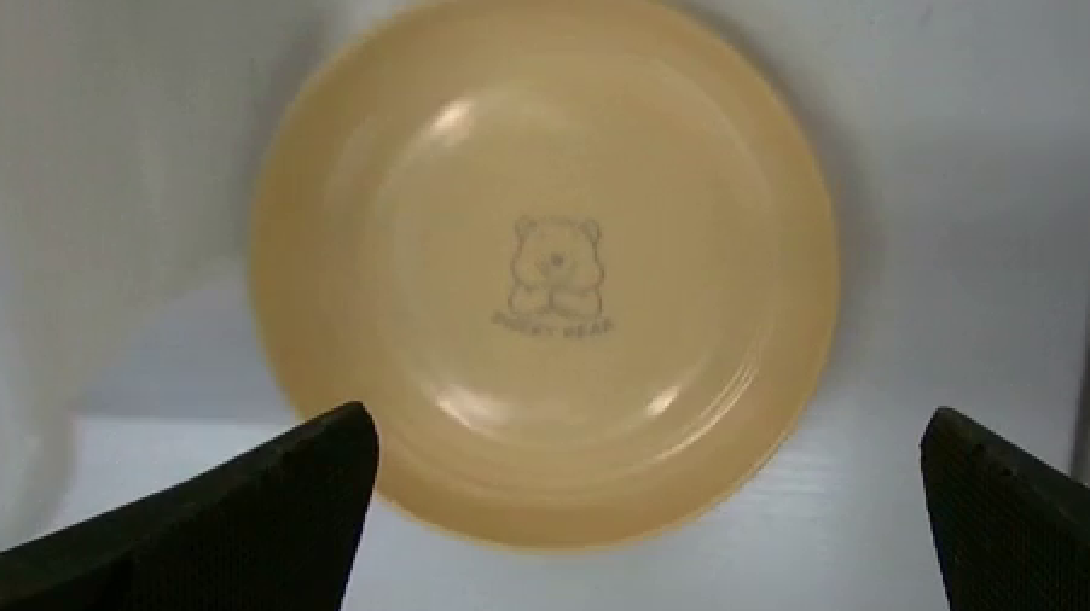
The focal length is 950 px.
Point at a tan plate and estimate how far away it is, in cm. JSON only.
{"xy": [547, 218], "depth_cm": 34.9}
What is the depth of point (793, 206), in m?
0.347
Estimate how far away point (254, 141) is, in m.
0.338
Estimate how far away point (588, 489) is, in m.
0.371
